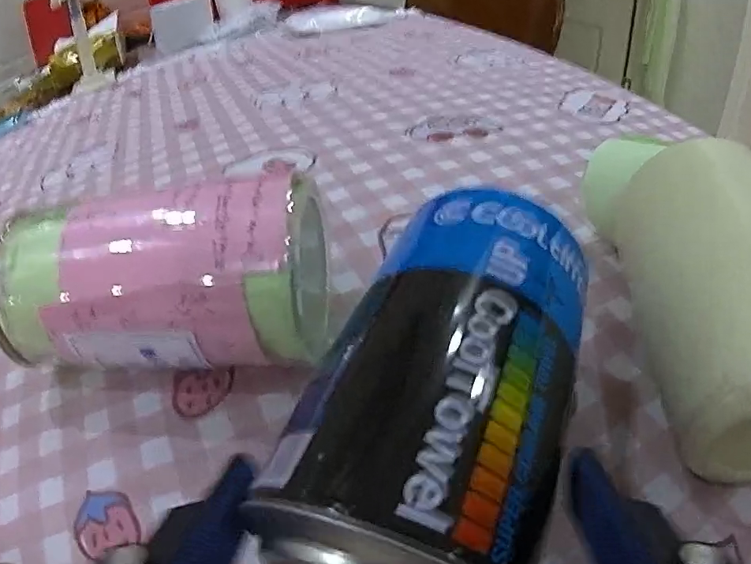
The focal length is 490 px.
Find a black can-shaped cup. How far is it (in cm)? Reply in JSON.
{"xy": [446, 411], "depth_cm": 8.6}
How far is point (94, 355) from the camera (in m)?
0.147
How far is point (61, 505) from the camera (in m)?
0.133
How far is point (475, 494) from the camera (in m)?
0.078
